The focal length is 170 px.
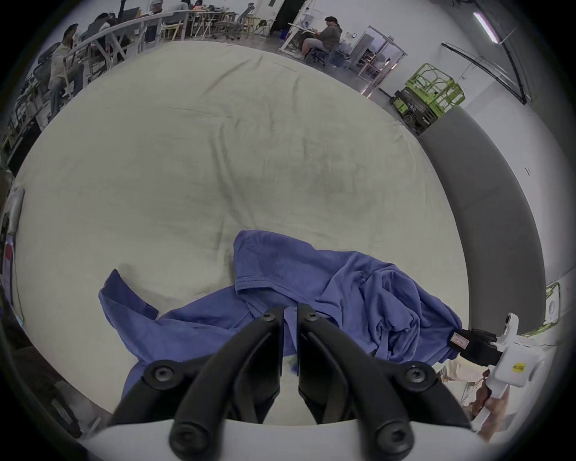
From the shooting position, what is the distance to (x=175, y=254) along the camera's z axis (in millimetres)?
182

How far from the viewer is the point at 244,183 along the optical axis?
0.253m

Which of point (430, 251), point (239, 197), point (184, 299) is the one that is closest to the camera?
point (184, 299)

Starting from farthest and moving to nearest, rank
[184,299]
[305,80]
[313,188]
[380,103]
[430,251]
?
[380,103], [305,80], [430,251], [313,188], [184,299]

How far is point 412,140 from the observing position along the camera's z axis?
862 millimetres

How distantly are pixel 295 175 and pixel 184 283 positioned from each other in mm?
245

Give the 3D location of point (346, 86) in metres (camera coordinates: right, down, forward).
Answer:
(0.361, -0.896, 0.765)

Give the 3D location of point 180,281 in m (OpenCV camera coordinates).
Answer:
(-0.130, 0.061, 0.174)

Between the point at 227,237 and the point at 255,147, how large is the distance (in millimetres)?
180

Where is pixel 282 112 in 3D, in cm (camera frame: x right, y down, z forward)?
(-1.5, -30.0, 36.5)

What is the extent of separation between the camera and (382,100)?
3643 millimetres

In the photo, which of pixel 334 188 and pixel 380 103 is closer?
pixel 334 188

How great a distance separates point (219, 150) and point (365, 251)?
32.0cm

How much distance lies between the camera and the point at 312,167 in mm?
323

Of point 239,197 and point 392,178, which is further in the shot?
point 392,178

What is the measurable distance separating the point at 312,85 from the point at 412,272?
74.9 centimetres

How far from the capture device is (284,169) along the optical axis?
0.963 ft

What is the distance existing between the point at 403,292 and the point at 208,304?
0.304 m

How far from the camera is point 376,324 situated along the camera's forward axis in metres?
0.217

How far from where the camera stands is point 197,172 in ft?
0.752

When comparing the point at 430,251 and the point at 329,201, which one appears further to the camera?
the point at 430,251

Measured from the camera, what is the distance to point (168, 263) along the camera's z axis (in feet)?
0.574

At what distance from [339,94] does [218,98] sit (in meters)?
0.595
